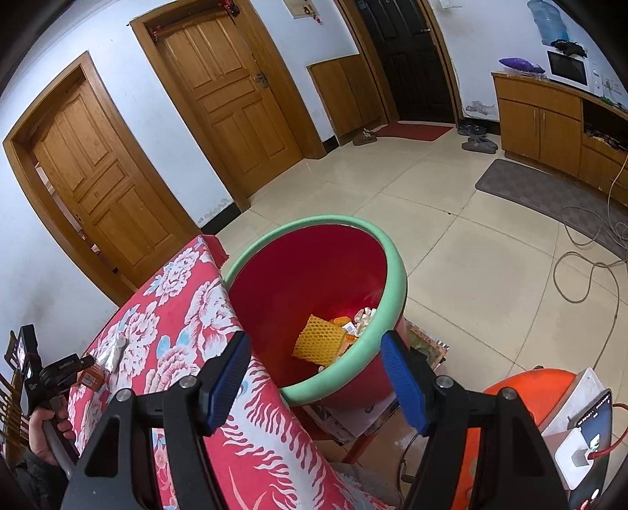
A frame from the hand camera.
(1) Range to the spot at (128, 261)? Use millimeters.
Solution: 1698 millimeters
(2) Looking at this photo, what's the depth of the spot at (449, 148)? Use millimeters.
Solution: 1418 millimeters
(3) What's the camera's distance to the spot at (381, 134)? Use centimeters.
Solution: 203.0 centimeters
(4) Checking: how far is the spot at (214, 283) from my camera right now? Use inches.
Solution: 12.0 inches
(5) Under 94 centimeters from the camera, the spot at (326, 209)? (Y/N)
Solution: N
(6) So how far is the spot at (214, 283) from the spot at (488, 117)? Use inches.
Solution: 90.5 inches
